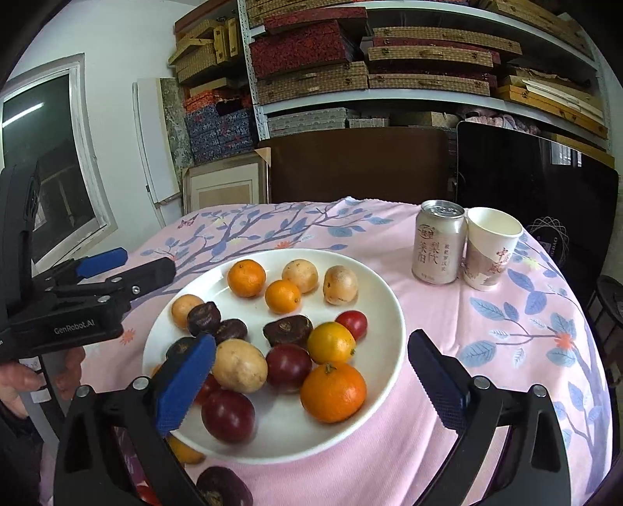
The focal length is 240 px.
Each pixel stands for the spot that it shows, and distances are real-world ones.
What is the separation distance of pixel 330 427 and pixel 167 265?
0.515 feet

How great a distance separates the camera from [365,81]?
2.542 ft

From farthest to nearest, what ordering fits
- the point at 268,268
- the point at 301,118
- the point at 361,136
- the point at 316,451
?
1. the point at 301,118
2. the point at 361,136
3. the point at 268,268
4. the point at 316,451

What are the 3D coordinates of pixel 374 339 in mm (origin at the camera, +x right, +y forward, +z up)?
(55, 204, -67)

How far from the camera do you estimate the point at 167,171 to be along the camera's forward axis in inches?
48.85

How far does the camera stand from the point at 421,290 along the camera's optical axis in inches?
10.44

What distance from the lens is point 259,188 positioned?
113.7 cm

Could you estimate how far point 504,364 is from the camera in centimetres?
15.3

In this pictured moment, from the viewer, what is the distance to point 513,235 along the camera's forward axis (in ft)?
0.60

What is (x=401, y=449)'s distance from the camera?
0.13 metres

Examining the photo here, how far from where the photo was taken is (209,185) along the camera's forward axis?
4.098 ft

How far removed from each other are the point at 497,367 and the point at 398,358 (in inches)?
4.12

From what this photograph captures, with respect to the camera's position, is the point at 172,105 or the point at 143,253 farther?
the point at 172,105

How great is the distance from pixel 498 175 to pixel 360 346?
0.93m

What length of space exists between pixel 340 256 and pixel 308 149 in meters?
0.91

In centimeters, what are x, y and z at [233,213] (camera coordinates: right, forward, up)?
(-19.3, 55.1, 12.6)

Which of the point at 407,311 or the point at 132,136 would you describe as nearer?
the point at 407,311

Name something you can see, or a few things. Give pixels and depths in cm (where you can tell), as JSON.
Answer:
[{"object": "plate", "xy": [389, 296], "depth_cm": 22.0}, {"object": "dark fruit", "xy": [224, 489]}]
